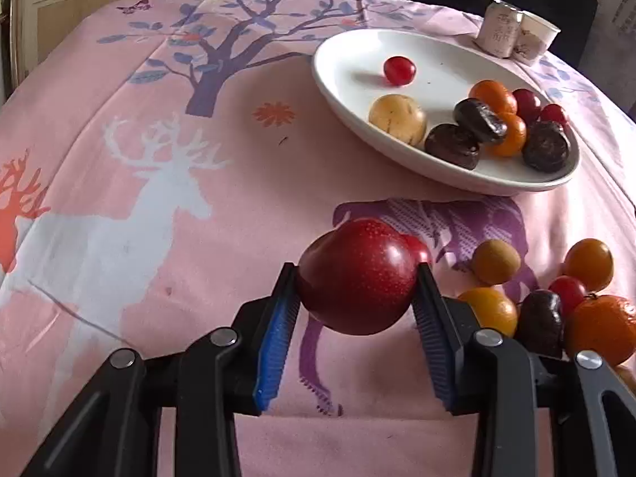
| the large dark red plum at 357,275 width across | 4 centimeters |
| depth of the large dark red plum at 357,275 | 10 centimeters |
